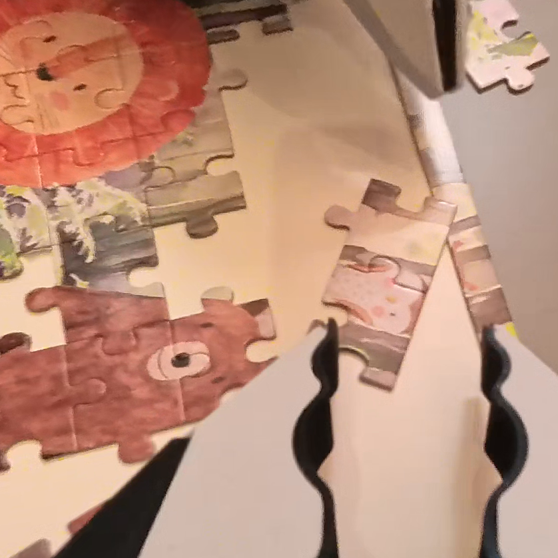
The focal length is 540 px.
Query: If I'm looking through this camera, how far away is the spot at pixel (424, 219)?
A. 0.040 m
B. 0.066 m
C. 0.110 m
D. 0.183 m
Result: D
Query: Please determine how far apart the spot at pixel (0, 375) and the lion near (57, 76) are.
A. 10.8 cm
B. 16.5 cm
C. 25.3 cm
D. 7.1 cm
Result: A
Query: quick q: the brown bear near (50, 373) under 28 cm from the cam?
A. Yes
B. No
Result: A
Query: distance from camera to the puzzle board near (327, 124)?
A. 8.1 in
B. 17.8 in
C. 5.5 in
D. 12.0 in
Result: A
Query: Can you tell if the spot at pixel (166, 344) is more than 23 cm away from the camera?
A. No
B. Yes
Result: A
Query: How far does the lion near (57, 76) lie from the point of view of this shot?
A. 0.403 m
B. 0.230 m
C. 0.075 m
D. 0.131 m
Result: B
